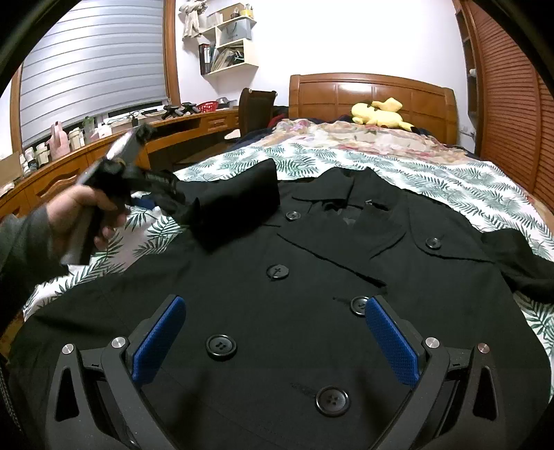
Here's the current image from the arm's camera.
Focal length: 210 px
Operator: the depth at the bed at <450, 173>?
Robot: It's about 1.8 feet away.
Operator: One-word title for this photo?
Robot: Bedroom
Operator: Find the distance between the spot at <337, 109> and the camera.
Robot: 4.7 feet.
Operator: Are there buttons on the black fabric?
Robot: Yes, several dark ones.
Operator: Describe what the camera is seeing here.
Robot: A black buttoned garment is spread out in front of blue-padded gripper fingers, with a hand holding a black device at the left and a leaf-print sheet, a yellow plush toy and a wooden headboard behind.
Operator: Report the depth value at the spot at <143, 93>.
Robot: Around 3.8 feet.
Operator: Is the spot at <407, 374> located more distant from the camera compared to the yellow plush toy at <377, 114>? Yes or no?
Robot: No.
